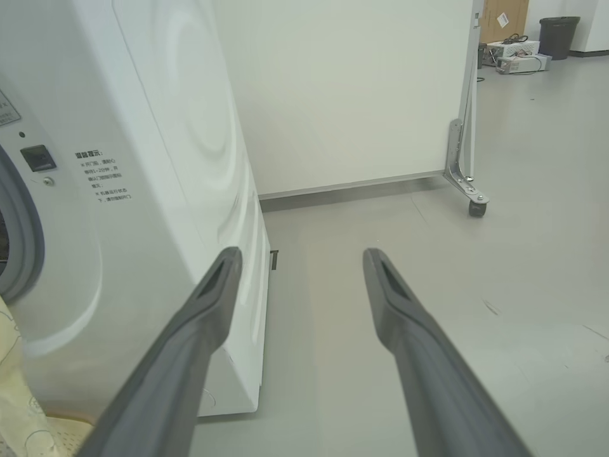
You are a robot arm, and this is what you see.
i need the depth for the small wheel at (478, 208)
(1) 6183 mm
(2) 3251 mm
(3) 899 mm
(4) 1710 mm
3
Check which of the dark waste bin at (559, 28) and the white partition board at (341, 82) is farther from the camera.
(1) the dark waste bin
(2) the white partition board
1
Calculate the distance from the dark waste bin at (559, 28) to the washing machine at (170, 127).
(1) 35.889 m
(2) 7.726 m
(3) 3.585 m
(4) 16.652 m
3
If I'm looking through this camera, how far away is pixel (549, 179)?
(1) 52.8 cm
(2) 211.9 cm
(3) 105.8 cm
3
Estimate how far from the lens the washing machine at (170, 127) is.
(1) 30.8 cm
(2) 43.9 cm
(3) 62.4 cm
1
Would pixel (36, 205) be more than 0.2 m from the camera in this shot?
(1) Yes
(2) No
1
